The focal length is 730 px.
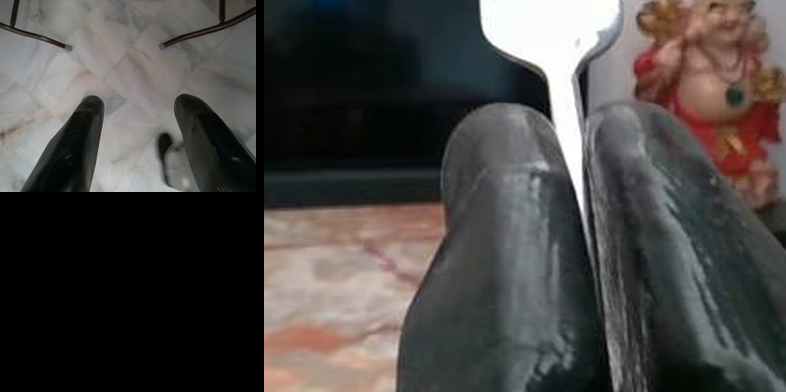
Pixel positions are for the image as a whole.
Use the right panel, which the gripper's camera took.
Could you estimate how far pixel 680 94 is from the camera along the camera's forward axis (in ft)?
4.923

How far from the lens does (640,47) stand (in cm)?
163.2

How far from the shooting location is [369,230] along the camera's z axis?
2.635 ft

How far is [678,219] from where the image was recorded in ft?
0.227

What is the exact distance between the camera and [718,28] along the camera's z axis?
1468 millimetres

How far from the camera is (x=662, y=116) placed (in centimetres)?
9.2

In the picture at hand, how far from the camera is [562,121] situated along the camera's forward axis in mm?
103

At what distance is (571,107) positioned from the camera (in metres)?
0.103

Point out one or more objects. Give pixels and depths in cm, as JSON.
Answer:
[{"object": "fork", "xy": [550, 28], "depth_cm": 11.5}]

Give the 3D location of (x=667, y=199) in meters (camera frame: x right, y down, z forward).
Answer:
(0.014, 0.000, 0.072)

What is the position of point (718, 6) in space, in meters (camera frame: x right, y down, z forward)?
(0.381, -0.379, 1.460)
